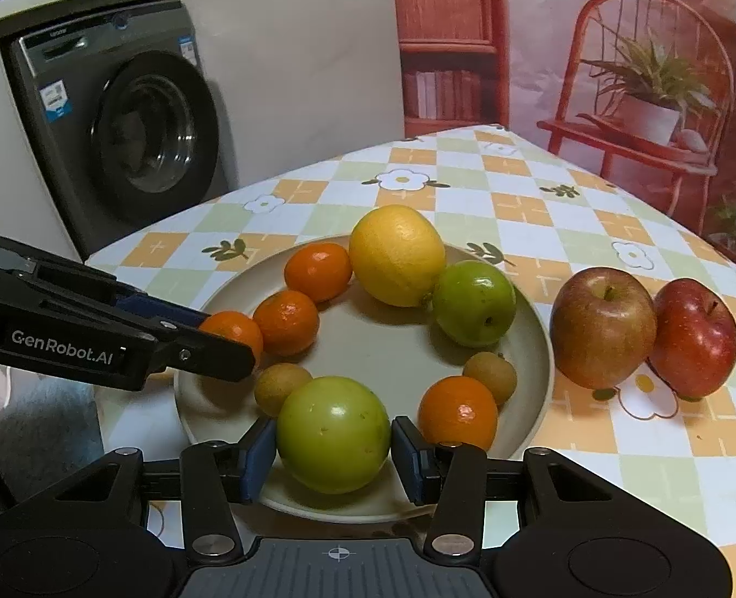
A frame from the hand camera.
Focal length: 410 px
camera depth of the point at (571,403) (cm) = 19.8
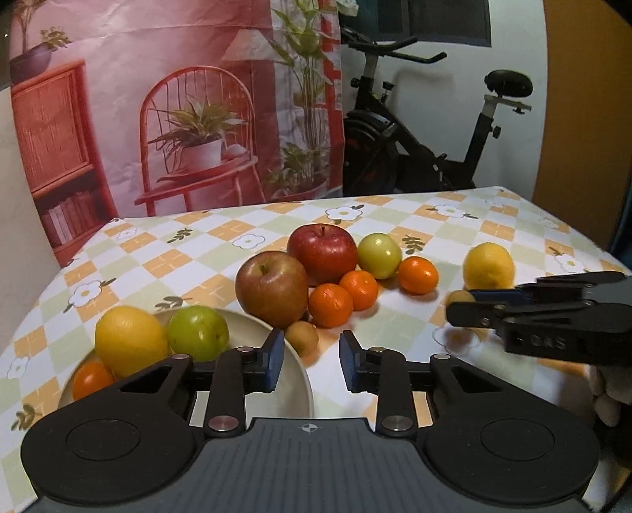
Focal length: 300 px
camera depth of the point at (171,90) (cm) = 69.2
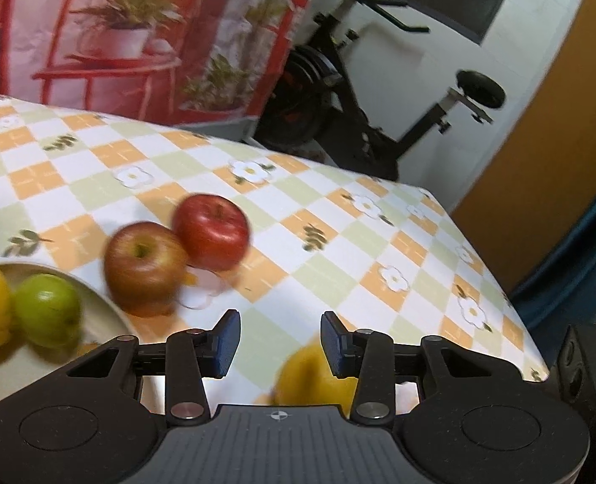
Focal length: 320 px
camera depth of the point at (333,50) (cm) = 113.3
